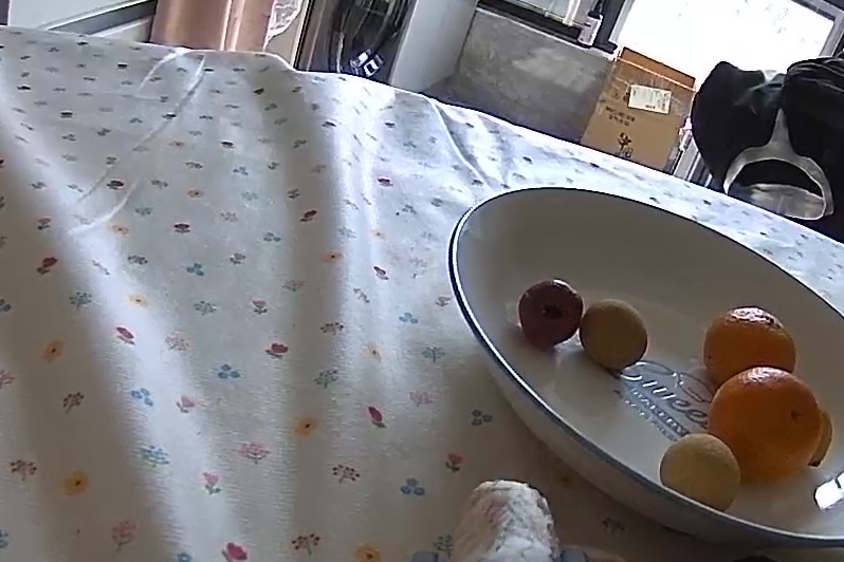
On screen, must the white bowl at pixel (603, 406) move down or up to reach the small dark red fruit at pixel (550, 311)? up
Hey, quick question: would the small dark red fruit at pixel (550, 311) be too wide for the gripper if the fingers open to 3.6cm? no
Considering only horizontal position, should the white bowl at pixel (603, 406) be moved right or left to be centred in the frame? left
